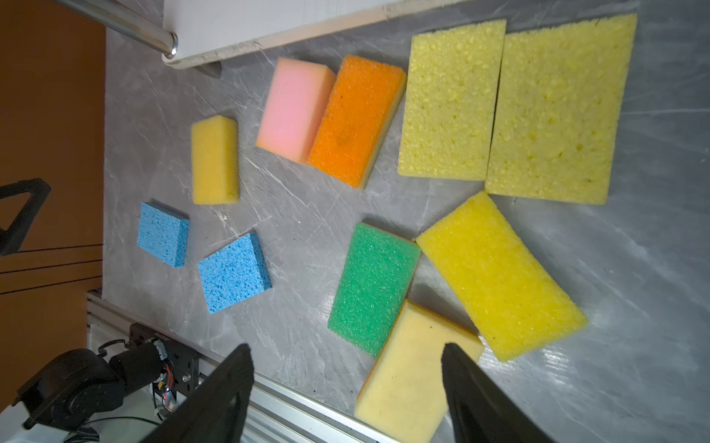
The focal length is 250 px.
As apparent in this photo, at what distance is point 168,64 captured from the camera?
327 millimetres

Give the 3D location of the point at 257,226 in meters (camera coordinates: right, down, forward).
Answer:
(-0.123, 0.016, 0.344)

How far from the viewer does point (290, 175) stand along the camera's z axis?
0.32 metres

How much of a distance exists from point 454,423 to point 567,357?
18.0 centimetres

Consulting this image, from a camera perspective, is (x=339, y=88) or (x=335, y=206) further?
(x=335, y=206)

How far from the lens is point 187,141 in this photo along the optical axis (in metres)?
0.41

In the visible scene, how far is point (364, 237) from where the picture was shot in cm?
25.3

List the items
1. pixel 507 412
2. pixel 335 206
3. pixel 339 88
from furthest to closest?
pixel 335 206 → pixel 339 88 → pixel 507 412

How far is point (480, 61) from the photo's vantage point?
0.21m

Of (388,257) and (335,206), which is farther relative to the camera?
(335,206)

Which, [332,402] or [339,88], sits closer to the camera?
[339,88]

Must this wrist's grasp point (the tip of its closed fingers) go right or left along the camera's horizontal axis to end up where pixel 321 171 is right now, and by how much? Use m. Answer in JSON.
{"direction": "left", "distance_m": 0.030}

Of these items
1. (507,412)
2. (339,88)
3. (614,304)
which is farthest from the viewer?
(339,88)

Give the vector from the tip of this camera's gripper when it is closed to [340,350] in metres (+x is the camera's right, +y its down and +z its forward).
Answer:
(-0.006, 0.097, 0.194)

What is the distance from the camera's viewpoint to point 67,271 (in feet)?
1.83

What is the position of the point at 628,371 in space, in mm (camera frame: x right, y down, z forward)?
(205, 107, 181)

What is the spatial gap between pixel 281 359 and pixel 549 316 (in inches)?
11.66

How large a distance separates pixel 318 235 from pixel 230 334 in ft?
0.69

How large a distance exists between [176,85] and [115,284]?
413 mm

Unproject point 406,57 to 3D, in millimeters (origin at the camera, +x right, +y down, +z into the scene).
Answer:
(60, -149, 251)

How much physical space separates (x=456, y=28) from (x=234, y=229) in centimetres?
34.9

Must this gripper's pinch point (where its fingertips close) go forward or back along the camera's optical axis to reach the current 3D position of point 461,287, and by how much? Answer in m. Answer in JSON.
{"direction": "forward", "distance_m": 0.120}

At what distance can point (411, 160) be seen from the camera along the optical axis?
234mm

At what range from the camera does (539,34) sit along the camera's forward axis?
0.624 feet

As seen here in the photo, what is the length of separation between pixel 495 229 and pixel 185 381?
500 mm

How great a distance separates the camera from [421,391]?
22.1 cm

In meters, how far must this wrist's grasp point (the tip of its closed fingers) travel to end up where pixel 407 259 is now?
0.15
